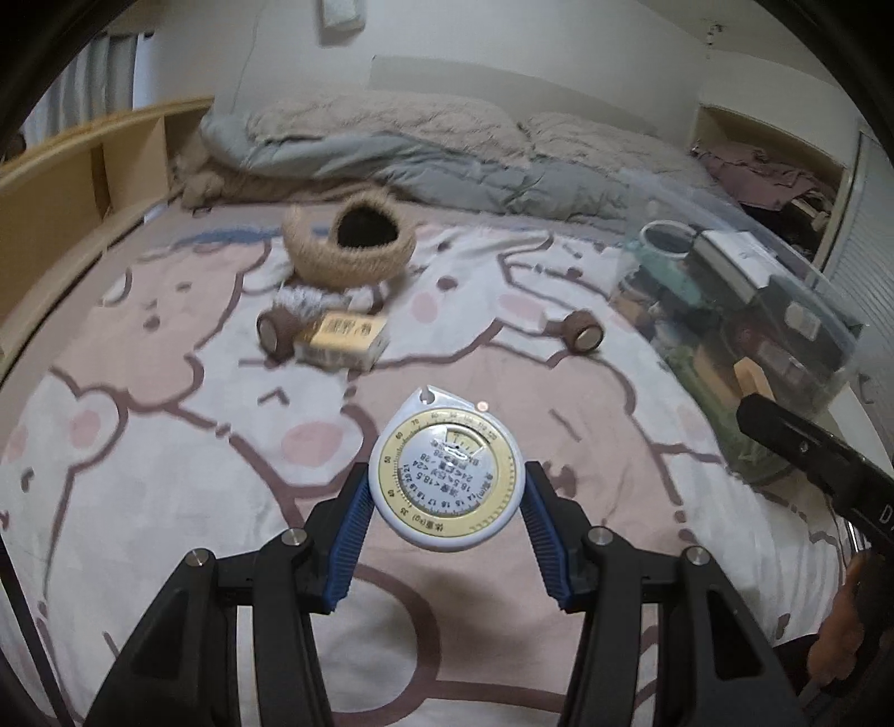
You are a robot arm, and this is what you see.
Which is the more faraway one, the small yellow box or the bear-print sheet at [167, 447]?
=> My answer is the small yellow box.
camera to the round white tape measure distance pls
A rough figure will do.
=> It's roughly 4 inches from the lens.
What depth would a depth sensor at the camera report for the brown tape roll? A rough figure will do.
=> 11 inches.
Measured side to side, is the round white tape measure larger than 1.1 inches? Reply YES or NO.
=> YES
